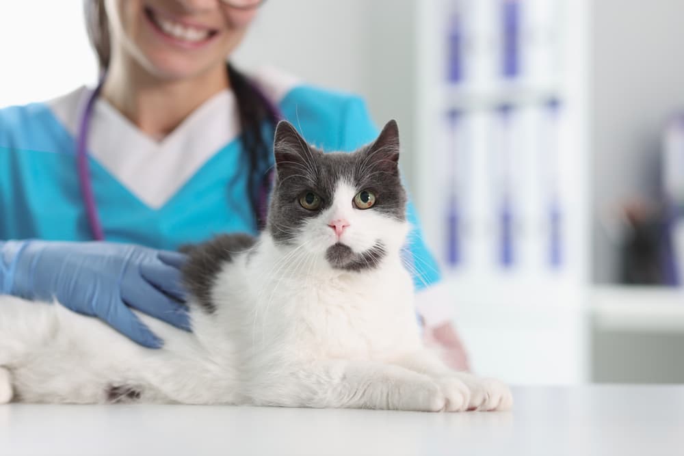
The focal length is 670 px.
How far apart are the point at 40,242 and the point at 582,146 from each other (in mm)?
2204

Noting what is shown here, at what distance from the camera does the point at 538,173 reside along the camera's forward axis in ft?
9.48

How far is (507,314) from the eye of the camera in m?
2.93

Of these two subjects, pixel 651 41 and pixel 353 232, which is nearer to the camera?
pixel 353 232

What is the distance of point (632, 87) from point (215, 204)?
248cm

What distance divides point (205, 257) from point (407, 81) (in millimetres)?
2954

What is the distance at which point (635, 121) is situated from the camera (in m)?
3.17

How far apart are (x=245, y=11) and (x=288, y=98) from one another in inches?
9.7

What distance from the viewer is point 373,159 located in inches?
35.7

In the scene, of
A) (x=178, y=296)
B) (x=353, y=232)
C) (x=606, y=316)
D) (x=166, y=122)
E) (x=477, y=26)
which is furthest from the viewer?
(x=477, y=26)

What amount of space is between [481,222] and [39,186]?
208 cm

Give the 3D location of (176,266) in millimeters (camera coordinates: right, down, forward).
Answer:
(-275, 65, 1116)

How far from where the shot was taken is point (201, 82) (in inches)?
60.4

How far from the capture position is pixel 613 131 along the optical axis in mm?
3193

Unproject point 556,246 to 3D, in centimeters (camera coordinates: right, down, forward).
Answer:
(91, 8, 285)

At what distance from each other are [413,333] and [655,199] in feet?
8.37

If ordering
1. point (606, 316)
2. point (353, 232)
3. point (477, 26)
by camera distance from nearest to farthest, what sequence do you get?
point (353, 232) < point (606, 316) < point (477, 26)

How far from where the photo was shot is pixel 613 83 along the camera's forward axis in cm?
321

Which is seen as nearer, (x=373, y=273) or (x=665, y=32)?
(x=373, y=273)

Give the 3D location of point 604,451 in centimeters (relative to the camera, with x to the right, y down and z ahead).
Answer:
(24, 21, 63)

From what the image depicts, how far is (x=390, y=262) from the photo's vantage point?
94 centimetres

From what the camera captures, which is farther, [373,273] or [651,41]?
[651,41]

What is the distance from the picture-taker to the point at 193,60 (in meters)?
1.41
